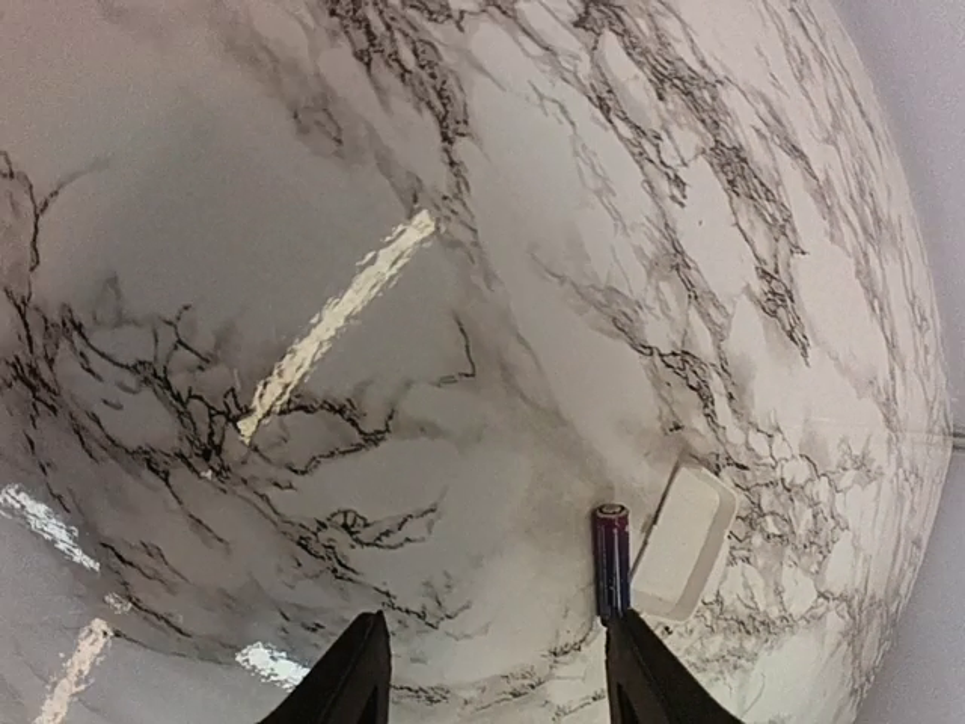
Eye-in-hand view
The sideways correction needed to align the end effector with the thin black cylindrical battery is 3.5 cm right.
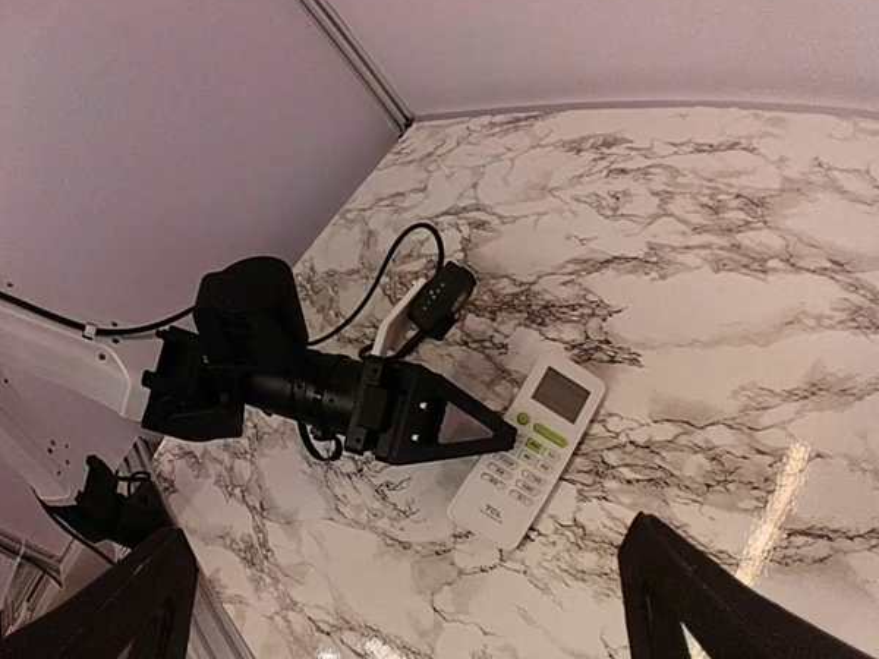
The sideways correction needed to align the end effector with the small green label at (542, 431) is 9.7 cm right.
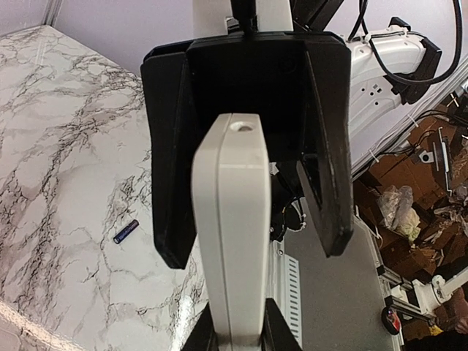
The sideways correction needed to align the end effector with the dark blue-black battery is 14.5 cm left.
